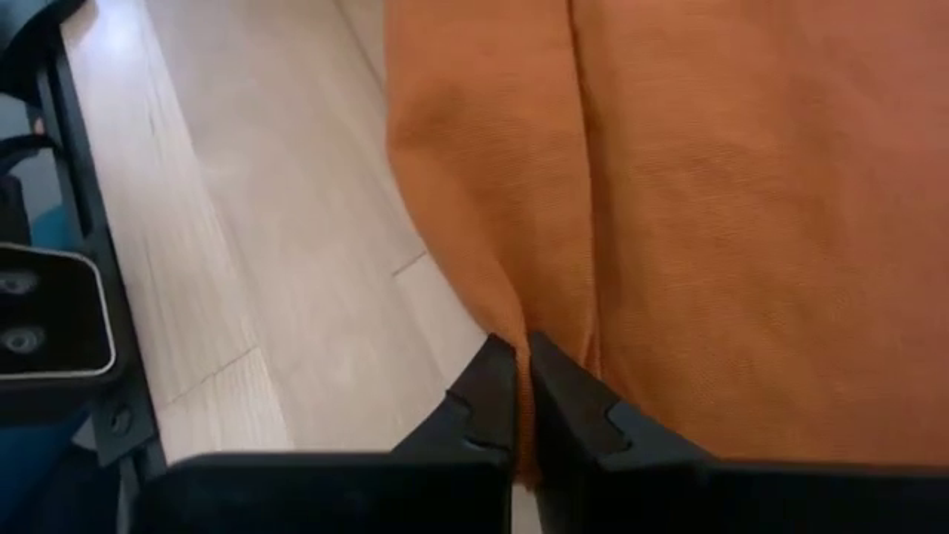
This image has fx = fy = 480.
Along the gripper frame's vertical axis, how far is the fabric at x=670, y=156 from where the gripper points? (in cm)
4.1 cm up
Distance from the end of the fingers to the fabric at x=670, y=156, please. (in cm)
5.7 cm
